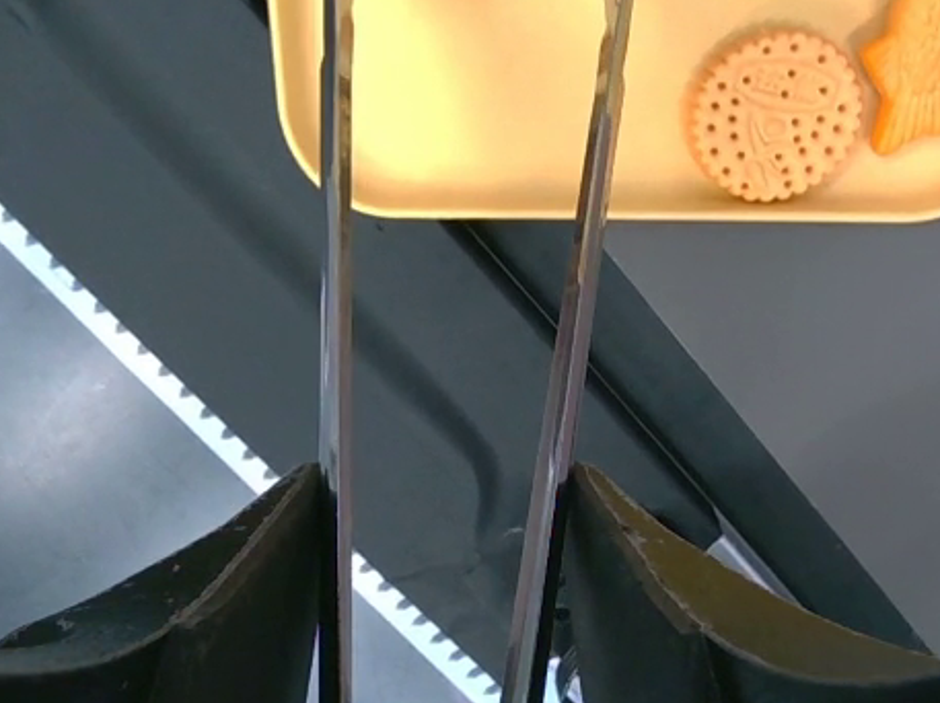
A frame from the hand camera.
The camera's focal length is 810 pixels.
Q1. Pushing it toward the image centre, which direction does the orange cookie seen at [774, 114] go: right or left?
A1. left

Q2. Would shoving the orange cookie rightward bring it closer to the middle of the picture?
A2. no

